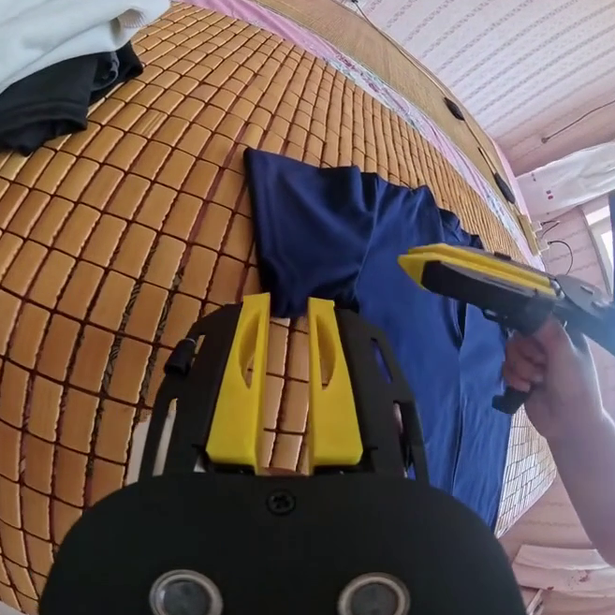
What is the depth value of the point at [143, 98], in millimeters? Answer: 180
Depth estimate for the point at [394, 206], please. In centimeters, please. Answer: 33.2
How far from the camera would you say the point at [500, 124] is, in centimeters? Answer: 123.7
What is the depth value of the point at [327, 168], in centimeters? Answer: 27.8
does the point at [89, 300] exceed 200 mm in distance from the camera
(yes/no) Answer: no
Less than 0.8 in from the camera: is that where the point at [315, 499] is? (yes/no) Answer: no
